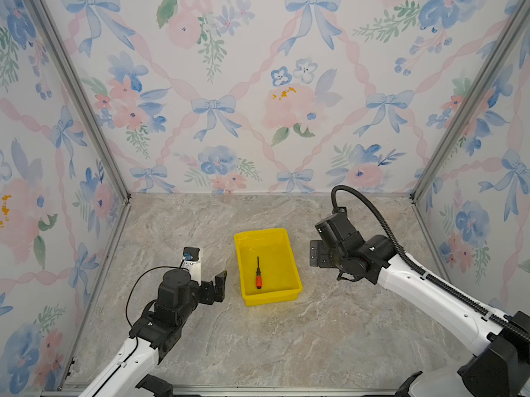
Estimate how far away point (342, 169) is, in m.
1.168
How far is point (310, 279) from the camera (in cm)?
99.3
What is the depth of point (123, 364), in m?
0.516
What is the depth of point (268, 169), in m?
1.173
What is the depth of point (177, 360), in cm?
83.6
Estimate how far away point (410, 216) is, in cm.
116.1
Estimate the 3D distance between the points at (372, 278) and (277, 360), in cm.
41.7
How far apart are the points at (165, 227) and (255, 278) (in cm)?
40.0
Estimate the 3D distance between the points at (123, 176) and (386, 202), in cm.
104.3
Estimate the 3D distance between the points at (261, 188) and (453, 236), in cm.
70.5
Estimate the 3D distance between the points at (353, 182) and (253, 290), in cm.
60.4
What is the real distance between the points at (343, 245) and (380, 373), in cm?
44.9
